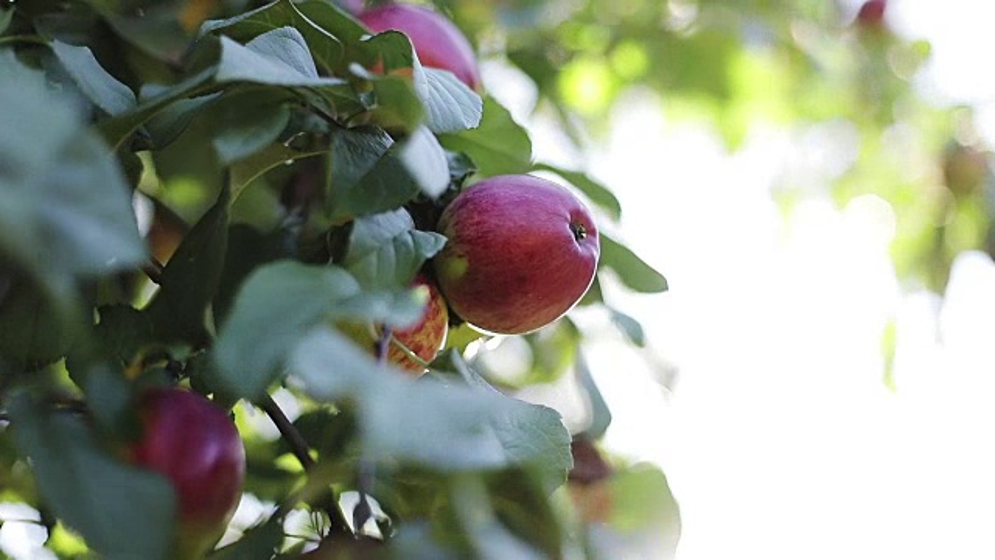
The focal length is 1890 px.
Taking depth into account, the thin brown branch at [305, 459] and the green leaf at [431, 413] are 20.3 cm apart.
The ripe red apple at [515, 254] is approximately 7.0 cm in width.
Of the two, the green leaf at [431, 413] and the thin brown branch at [305, 459], the one nearest the camera is the green leaf.
End to end, the green leaf at [431, 413] spans about 9.3 cm.
